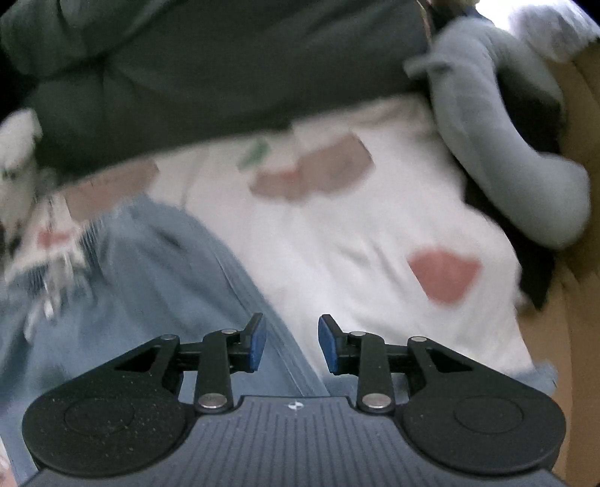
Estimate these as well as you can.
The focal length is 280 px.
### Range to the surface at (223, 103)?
0.280 metres

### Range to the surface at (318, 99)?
0.285 metres

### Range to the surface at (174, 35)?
0.204 metres

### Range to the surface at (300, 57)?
0.241 metres

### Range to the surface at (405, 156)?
0.261 metres

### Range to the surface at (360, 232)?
0.248 metres

